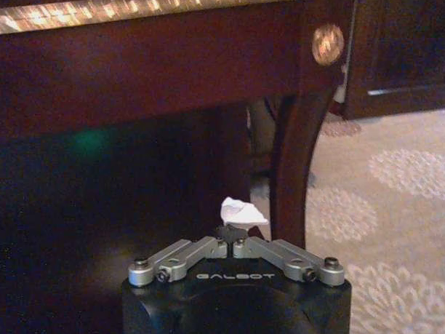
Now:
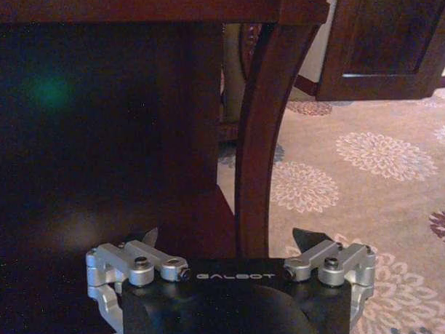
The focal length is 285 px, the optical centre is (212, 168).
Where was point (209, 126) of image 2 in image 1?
[240, 166]
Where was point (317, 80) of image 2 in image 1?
[342, 100]
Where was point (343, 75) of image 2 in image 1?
[369, 93]
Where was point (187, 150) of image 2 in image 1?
[220, 190]
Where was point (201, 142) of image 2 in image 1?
[234, 181]
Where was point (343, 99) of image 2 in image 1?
[372, 116]
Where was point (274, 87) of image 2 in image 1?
[301, 142]
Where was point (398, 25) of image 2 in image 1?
[421, 38]
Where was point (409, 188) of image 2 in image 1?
out of view
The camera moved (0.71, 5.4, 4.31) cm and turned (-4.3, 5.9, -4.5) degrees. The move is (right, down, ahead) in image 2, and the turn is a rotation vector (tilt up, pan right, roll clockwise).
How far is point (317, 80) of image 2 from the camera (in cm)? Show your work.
In image 1: (342, 100)
Lens distortion: small
Without the rotation = (342, 100) rotated by (4.3, -5.9, 4.5) degrees = (316, 89)
Parallax in y = 89 − 80 = 9 px, too small to triangulate
Estimated depth ≈ 195.0 cm
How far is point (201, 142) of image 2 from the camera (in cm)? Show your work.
In image 1: (234, 181)
Lens distortion: small
Without the rotation = (234, 181) rotated by (4.3, -5.9, 4.5) degrees = (204, 160)
Parallax in y = 160 − 142 = 18 px
Pixels from centre = 160 − 168 = -8 px
Depth = (focal length × move down − pixels from centre × move ahead) ÷ parallax = (285 × 5.4 − (-8) × 4.31) ÷ 18 = (1539 − (-34.48)) ÷ 18 = 1573.48 ÷ 18 = 87.4 cm
